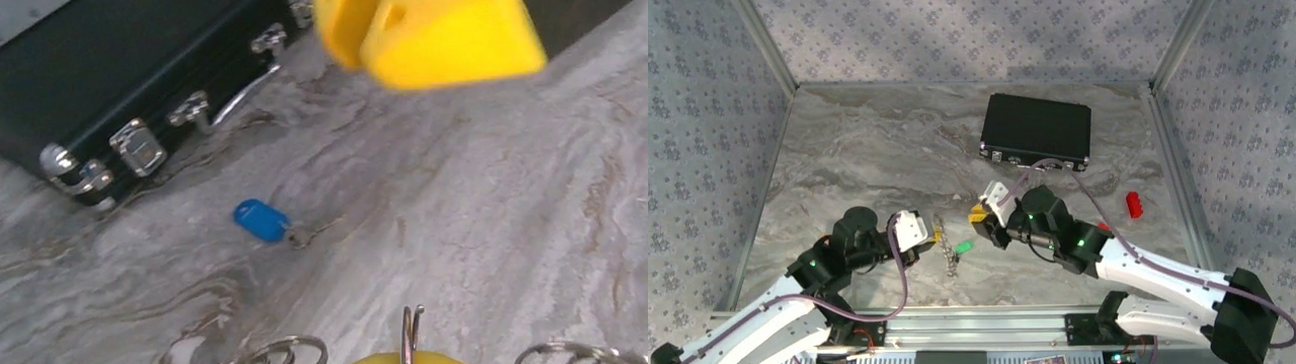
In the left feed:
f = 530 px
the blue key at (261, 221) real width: 2.4 cm
